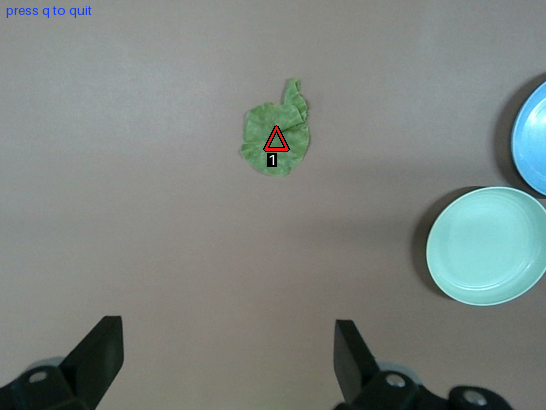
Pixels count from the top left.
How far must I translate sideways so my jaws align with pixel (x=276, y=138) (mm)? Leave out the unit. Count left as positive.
-48
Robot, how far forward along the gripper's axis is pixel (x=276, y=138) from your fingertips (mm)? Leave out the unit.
416
